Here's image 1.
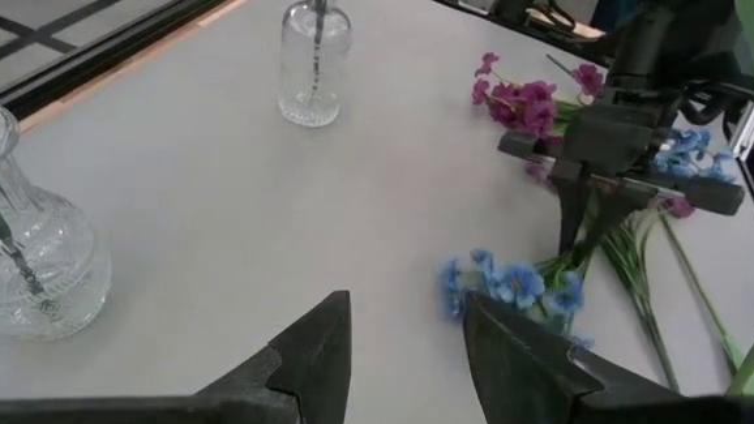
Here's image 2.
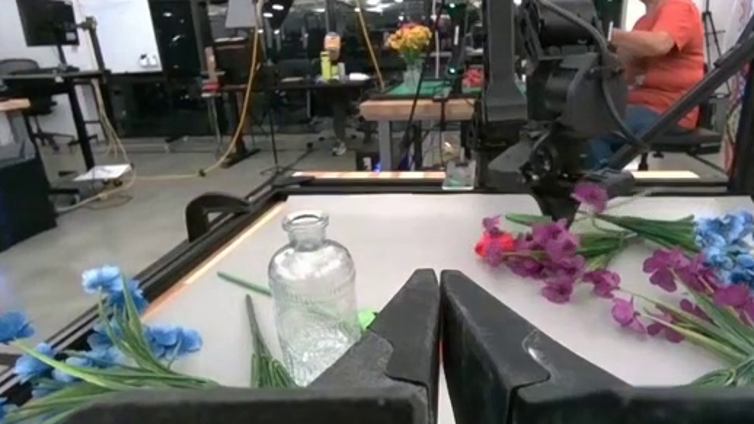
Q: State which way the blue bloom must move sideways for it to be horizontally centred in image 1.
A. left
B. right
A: A
